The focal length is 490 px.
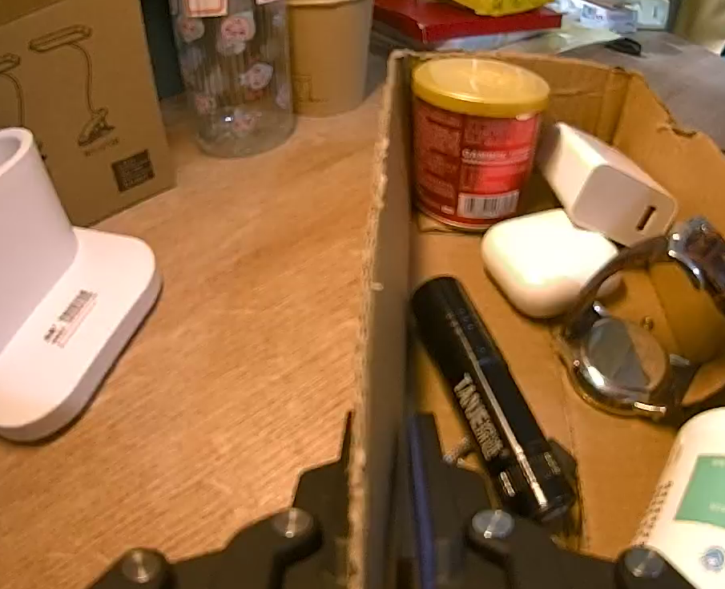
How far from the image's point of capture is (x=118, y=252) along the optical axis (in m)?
0.196

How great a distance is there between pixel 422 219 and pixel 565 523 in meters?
0.141

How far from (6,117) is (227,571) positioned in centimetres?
21.7

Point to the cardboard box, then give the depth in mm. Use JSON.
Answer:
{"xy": [376, 270], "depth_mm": 108}

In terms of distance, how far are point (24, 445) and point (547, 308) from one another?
0.652 feet

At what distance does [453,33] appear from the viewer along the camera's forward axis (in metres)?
0.361

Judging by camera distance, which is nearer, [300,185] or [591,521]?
[591,521]

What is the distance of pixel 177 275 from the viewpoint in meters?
0.204

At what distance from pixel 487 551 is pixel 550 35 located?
488mm

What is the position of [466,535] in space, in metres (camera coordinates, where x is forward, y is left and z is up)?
(0.076, -0.018, -0.041)

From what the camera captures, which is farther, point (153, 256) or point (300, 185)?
point (300, 185)

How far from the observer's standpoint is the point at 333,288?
196 millimetres

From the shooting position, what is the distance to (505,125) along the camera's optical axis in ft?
0.571

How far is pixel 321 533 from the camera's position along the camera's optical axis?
7.8 centimetres

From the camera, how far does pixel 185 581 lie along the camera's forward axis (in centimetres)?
6.8

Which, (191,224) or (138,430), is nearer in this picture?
(138,430)

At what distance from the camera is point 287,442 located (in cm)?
14.9

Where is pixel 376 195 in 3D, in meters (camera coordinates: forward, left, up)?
(0.121, -0.003, 0.025)
